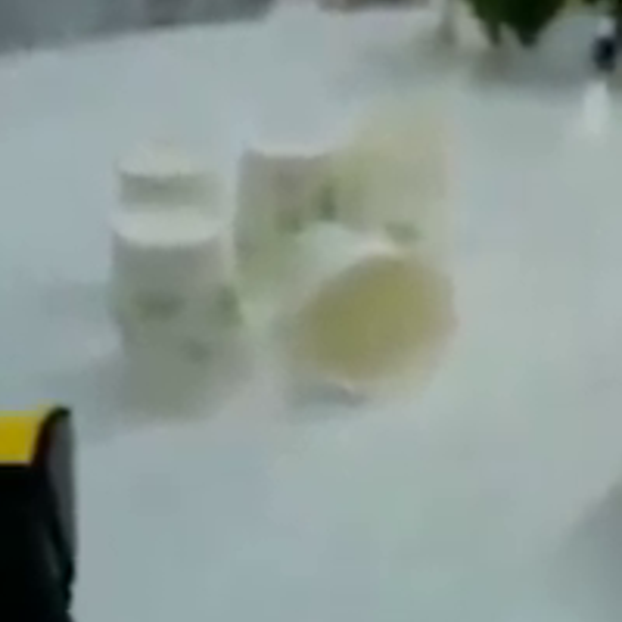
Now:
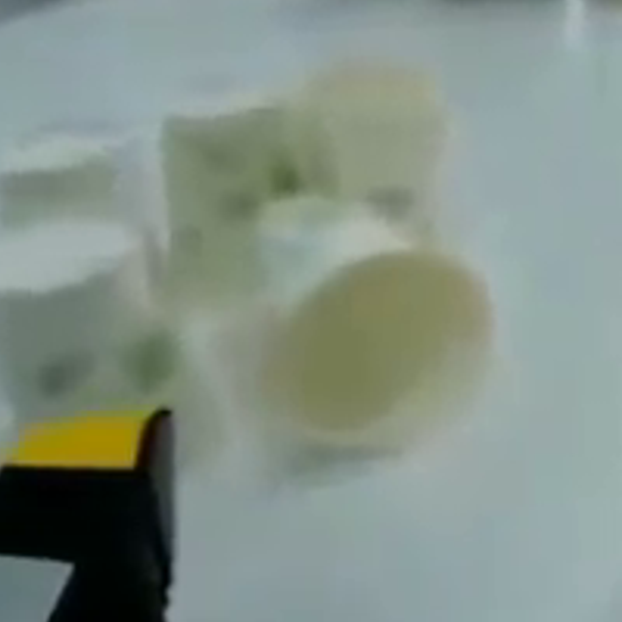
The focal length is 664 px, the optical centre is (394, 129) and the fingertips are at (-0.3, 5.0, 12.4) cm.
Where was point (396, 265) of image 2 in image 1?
[394, 267]
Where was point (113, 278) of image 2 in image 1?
[212, 246]
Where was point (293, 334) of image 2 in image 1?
[309, 308]
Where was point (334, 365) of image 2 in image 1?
[335, 333]
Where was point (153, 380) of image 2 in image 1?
[225, 321]
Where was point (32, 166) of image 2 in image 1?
[145, 171]
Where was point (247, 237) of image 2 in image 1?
[290, 243]
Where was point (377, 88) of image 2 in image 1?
[405, 150]
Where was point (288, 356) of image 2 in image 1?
[304, 322]
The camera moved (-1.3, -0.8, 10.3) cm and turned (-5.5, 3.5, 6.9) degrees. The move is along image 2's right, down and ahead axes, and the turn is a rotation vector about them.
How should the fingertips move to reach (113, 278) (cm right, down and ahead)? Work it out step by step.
Match in image 1: (212, 246)
Lens distortion: too large to triangulate
Depth by eye ≈ 17.0 cm
Right of the camera ≈ -7.9 cm
Down from the camera ≈ 4.2 cm
Offset = (right, down, depth) − fingertips = (-7.9, 4.2, 17.0) − (-0.3, 5.0, 12.4) = (-7.6, -0.8, 4.6) cm
Would closing now pinch that exact spot? no
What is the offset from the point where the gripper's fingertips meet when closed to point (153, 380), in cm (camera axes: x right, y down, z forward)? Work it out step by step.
Match in image 1: (225, 321)
Lens distortion: too large to triangulate
Depth by eye ≈ 18.2 cm
Right of the camera ≈ -7.3 cm
Down from the camera ≈ 7.7 cm
Offset = (right, down, depth) − fingertips = (-7.3, 7.7, 18.2) − (-0.3, 5.0, 12.4) = (-7.0, 2.7, 5.8) cm
Would closing now pinch that exact spot? no
